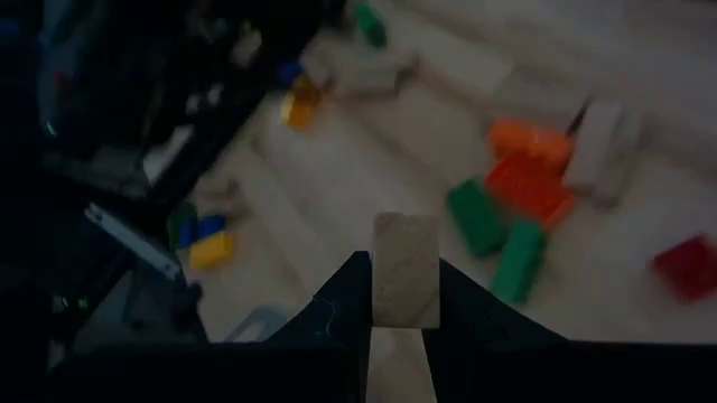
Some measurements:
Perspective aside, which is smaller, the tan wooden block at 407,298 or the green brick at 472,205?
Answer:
tan wooden block
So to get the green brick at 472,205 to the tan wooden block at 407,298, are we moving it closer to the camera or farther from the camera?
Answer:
closer
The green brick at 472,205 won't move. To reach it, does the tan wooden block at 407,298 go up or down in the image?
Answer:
up
